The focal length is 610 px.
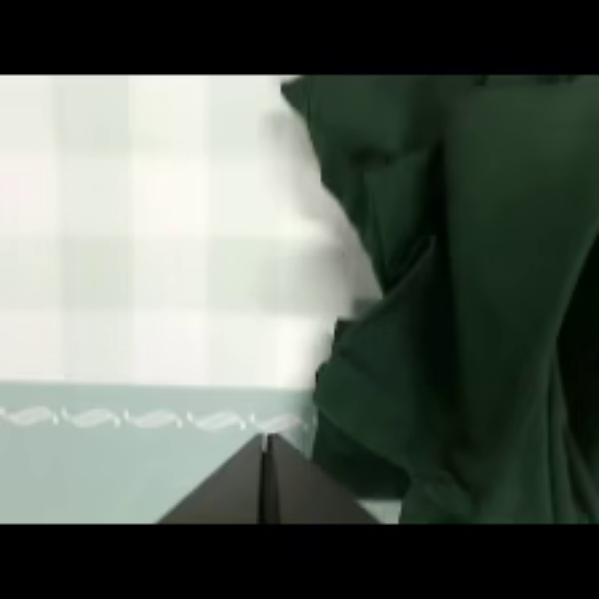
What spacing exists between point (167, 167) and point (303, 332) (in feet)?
0.379

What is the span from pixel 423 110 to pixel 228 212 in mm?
110

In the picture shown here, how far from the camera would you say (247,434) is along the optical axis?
35.1 centimetres

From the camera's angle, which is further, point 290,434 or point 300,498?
point 290,434

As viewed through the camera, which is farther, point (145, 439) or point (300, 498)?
point (145, 439)

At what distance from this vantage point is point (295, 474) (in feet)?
0.519

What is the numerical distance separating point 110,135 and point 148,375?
0.433 ft

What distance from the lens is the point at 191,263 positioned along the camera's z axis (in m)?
0.334

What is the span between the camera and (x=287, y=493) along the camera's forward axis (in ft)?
0.489

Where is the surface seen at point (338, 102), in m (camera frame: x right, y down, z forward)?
(0.038, -0.112, 0.299)

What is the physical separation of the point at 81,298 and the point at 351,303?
149mm

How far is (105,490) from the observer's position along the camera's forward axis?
361mm

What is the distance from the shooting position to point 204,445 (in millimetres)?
354

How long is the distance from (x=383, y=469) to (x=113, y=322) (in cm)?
16.8

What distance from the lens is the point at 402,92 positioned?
0.979 feet

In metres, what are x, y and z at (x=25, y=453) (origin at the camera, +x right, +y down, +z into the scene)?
(-0.137, 0.070, 0.358)

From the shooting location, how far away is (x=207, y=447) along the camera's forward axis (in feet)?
1.161

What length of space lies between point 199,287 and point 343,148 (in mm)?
105

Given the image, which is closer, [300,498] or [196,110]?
[300,498]

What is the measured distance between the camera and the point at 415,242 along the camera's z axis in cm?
28.8

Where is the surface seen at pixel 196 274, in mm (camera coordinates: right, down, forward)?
(-35, -32, 335)
